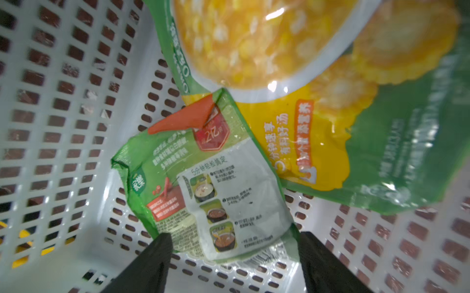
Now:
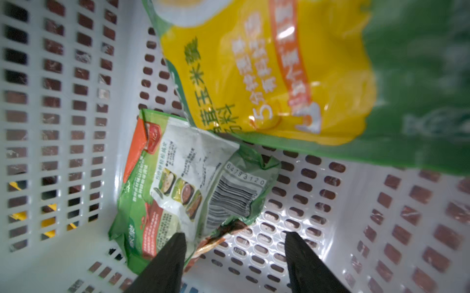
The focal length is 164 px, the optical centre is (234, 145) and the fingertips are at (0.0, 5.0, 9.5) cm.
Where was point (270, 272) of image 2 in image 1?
[251, 283]
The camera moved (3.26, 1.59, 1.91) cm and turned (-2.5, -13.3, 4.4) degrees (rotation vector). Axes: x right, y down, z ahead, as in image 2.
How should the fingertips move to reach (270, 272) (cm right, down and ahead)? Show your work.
Match in image 1: (251, 283)
Lens distortion: small
With the camera's turn undone = (251, 283) rotated by (2.5, 13.3, -4.4) degrees = (301, 276)
Disparity in x = 301 - 270 = 31 px
Pixels from centre = 301 - 234 = 67 px
Depth = (focal length × move right - pixels from centre × move ahead) / disparity = (164 × 3.26 - 67 × 1.91) / 31 = (534.64 - 127.97) / 31 = 406.67 / 31 = 13.1 cm
Right of the camera ≈ 2.9 cm
Down from the camera ≈ 9.5 cm
Offset = (right, down, depth) - fingertips = (2.9, 9.5, 13.1) - (0.0, 5.0, 9.5) = (2.9, 4.5, 3.6) cm
Between the fingers? no
